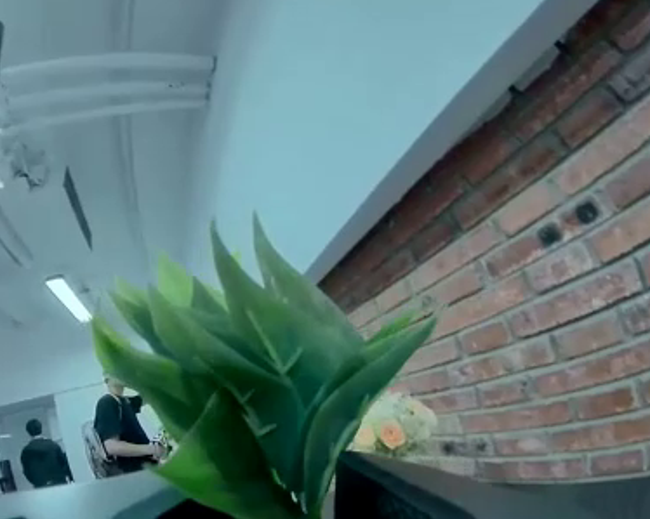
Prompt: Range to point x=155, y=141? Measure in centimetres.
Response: It's roughly 180.4 cm from the lens.

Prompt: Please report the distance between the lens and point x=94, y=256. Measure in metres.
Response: Point x=94, y=256 sits about 2.375 m away.

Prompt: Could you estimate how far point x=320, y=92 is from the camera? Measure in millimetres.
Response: Roughly 623 mm.

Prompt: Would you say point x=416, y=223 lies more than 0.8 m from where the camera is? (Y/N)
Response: N

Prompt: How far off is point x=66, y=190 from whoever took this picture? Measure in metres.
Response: Close to 1.365 m.

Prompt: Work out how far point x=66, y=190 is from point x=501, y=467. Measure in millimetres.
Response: About 2573 mm, straight-line.

